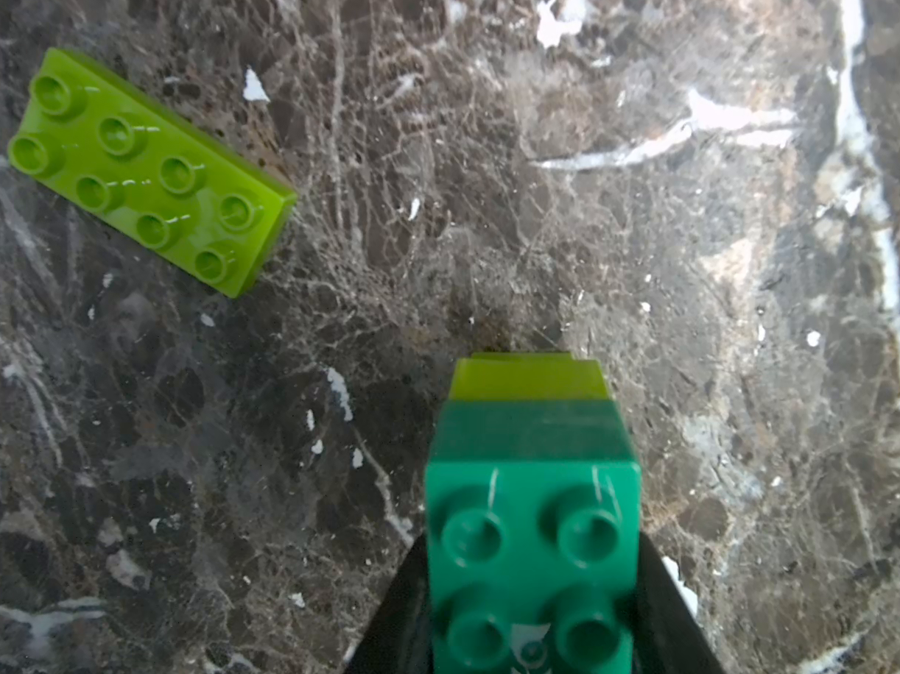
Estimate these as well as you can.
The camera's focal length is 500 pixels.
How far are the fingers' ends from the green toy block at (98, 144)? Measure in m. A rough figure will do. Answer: Distance is 0.14 metres.
